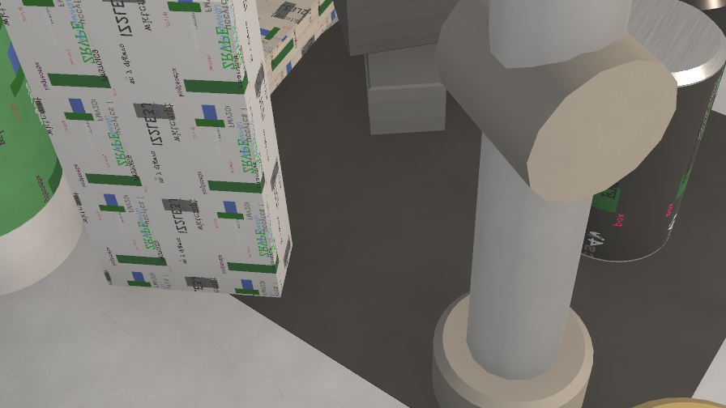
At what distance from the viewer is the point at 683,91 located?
37.1cm

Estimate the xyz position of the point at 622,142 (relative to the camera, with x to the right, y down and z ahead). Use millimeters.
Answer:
(79, -19, 269)

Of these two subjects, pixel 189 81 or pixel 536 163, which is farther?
pixel 189 81

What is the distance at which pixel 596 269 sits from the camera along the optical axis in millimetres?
453

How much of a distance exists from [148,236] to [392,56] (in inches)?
7.33

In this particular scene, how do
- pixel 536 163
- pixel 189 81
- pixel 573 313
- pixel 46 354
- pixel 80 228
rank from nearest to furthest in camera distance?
pixel 536 163 → pixel 189 81 → pixel 573 313 → pixel 46 354 → pixel 80 228

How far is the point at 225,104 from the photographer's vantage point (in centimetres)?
35.7

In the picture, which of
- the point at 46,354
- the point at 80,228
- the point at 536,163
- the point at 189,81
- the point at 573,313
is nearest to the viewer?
the point at 536,163

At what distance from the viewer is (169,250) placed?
0.431m

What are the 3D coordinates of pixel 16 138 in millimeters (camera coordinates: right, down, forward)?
(-161, -30, 413)

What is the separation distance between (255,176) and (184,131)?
0.120ft

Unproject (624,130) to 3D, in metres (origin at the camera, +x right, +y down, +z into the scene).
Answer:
(0.078, -0.022, 0.265)

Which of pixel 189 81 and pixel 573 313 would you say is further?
pixel 573 313

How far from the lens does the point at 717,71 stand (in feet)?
1.229

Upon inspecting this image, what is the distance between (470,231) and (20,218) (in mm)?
229

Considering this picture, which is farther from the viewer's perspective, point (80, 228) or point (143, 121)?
point (80, 228)

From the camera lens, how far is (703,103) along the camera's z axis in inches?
15.09

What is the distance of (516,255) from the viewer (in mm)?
314

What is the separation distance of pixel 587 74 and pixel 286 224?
23.6 cm

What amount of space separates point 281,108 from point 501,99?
1.002ft

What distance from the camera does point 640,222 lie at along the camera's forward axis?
42.9cm

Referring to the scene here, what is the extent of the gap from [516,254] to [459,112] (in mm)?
240

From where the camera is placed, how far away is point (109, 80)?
355 millimetres
